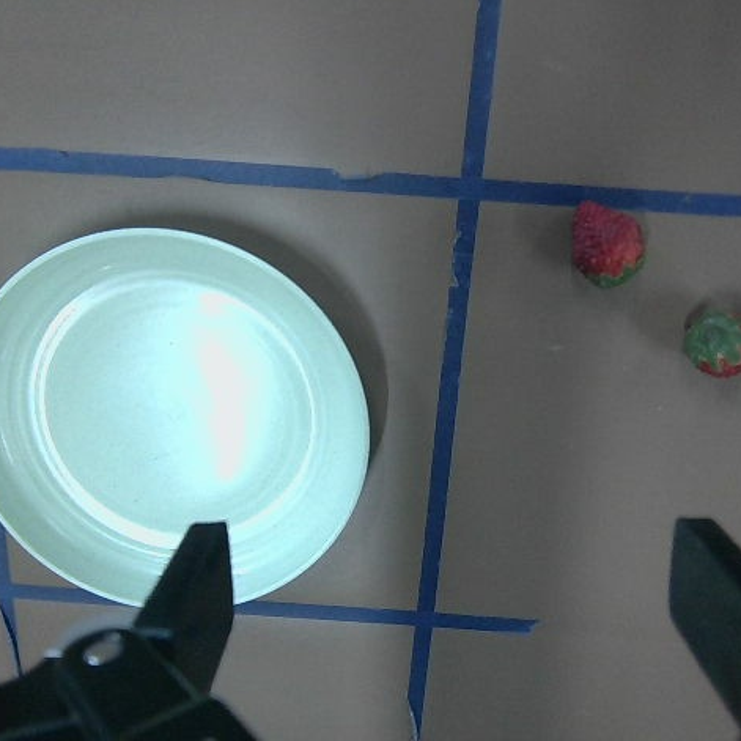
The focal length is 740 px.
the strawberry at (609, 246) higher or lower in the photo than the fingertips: higher
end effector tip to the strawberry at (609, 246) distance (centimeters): 20
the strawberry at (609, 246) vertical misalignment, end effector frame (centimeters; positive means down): -5
